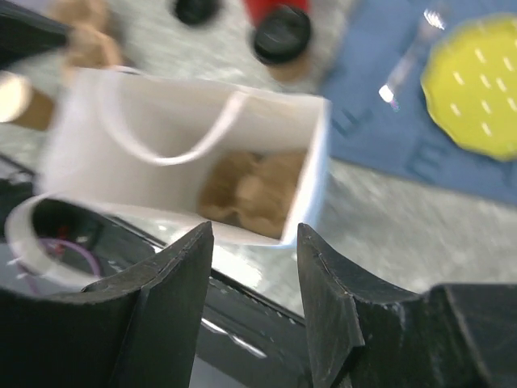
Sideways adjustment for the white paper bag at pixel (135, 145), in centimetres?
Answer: 13.2 cm left to line up with the white paper bag at pixel (135, 145).
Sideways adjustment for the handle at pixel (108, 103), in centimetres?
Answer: 14.2 cm left to line up with the handle at pixel (108, 103).
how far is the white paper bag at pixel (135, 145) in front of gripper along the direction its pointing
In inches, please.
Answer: 6.7 in from the fingertips.
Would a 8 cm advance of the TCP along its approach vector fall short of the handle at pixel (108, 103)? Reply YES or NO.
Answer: YES
